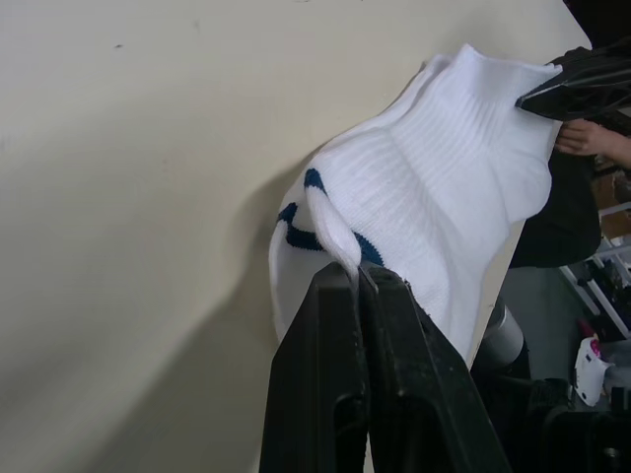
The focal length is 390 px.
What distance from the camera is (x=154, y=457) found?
8.5 cm

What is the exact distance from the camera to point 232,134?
0.416ft

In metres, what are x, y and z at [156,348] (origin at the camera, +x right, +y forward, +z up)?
(-0.038, 0.091, -0.027)

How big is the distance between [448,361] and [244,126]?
0.10 m

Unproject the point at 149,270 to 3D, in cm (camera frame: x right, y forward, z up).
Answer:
(-4.1, 9.7, -0.9)

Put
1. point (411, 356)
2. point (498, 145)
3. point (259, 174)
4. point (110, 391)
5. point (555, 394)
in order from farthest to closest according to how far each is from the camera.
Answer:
point (555, 394)
point (498, 145)
point (259, 174)
point (110, 391)
point (411, 356)

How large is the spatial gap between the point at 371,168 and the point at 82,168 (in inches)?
3.29

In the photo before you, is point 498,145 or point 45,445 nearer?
point 45,445

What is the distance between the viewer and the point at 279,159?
0.438 feet

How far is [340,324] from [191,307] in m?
0.05

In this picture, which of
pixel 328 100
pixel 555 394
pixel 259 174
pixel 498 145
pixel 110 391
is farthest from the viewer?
pixel 555 394

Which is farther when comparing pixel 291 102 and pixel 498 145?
pixel 498 145

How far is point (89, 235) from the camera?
92mm

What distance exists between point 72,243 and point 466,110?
0.606ft

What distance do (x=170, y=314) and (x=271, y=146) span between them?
6.7 centimetres

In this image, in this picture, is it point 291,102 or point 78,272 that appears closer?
point 78,272

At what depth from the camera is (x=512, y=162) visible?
0.680ft

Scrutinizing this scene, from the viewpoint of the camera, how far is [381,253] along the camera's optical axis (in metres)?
0.11

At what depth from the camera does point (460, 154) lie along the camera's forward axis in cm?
19.0

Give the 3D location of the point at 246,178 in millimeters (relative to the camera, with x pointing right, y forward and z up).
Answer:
(-22, 123, 18)

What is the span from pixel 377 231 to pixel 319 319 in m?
0.06

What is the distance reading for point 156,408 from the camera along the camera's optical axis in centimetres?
8.8

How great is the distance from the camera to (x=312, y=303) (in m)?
0.07
